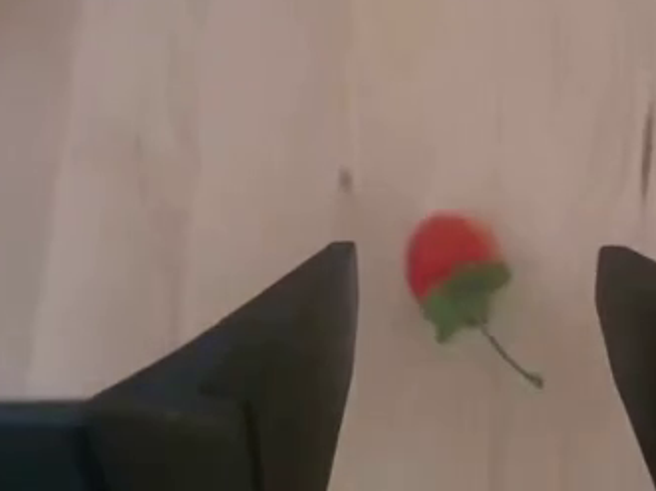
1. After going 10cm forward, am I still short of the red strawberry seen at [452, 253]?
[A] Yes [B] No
[B]
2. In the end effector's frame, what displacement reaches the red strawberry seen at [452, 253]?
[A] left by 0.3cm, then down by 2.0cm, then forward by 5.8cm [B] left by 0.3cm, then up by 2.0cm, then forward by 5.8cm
[A]
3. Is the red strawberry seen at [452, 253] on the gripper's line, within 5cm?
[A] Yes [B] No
[A]
